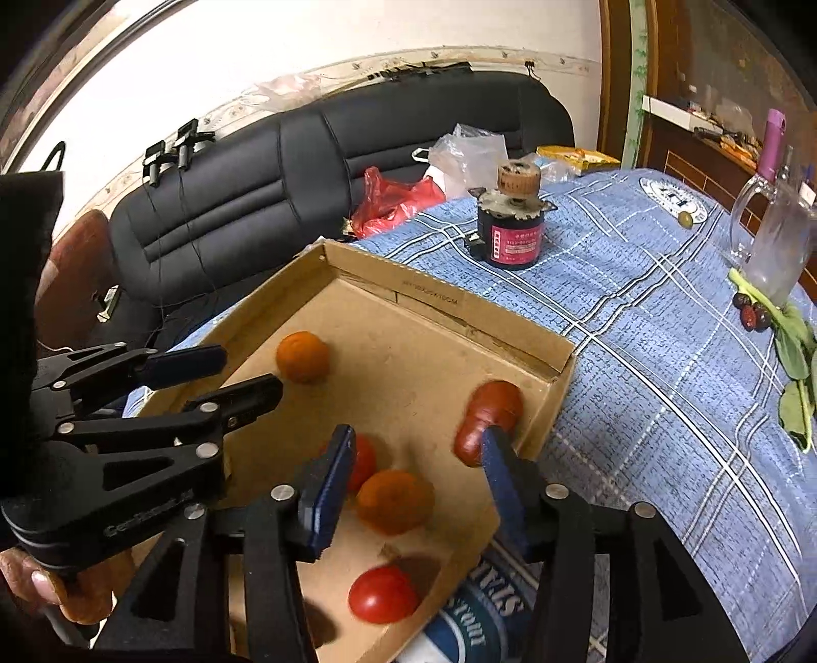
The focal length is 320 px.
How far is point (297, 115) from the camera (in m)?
0.736
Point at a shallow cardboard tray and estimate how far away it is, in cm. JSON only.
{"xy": [412, 341], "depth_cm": 21.1}
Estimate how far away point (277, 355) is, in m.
0.187
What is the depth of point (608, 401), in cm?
17.2
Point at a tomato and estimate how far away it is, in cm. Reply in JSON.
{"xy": [381, 597], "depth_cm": 10.2}
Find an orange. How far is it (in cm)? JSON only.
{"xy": [302, 355], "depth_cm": 18.3}
